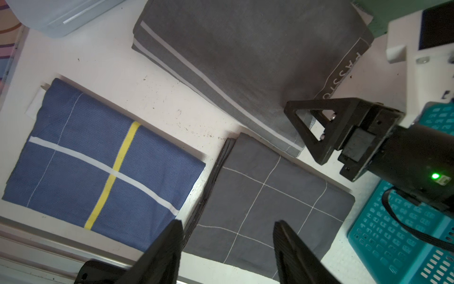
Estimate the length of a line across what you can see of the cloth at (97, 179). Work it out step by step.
Actual size ≈ 16.0 cm
Edge pixels: (74, 224), (130, 119)
Size in pixels = √((130 − 74)² + (224 − 119)²) = 119 px
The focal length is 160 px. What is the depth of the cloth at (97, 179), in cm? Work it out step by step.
Distance from the camera = focal length × actual size ÷ size in pixels = 160 × 16.0 ÷ 119 = 21.5 cm
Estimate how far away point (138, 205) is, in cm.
23.3
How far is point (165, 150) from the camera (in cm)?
22.0
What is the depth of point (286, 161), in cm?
25.8
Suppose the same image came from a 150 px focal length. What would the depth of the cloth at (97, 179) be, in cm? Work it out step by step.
Distance from the camera = focal length × actual size ÷ size in pixels = 150 × 16.0 ÷ 119 = 20.2 cm
